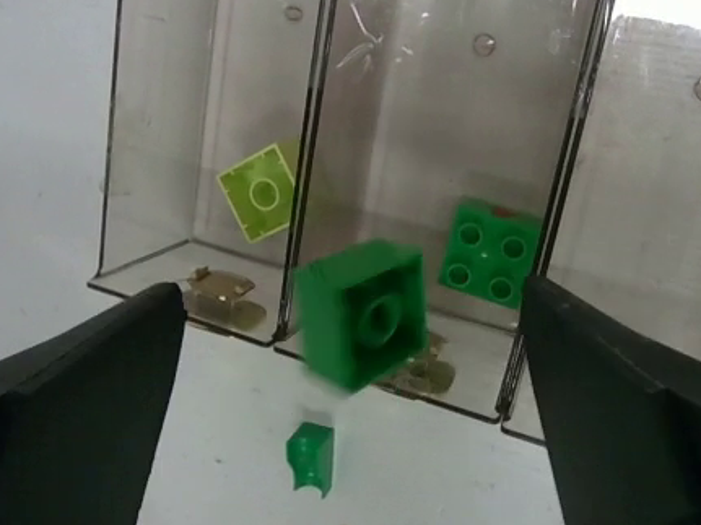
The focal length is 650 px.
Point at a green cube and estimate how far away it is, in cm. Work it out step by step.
Location: (488, 262)
Edges: (477, 296), (503, 209)
Size in pixels = √((503 − 477)² + (296 − 209)²) = 91 px
True size ≈ 3.3 cm
Distance from the camera = focal length × true size ÷ size in pixels = 650 × 3.3 ÷ 91 = 23.6 cm
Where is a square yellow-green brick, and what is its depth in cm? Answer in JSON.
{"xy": [257, 187], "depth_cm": 25.8}
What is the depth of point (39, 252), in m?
0.334
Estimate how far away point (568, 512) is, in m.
0.117
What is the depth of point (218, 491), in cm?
32.7
